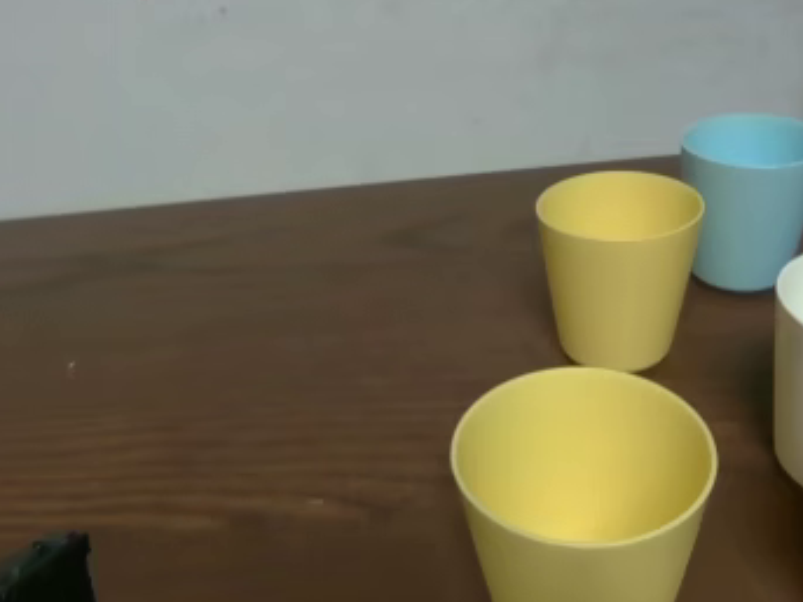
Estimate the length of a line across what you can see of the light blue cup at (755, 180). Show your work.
Actual span ≈ 9.8 cm
Edges: (755, 115), (755, 289)
Span in pixels = 289 - 115 = 174 px
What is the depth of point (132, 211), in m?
0.61
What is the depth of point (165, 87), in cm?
56.5
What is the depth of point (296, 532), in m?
0.31
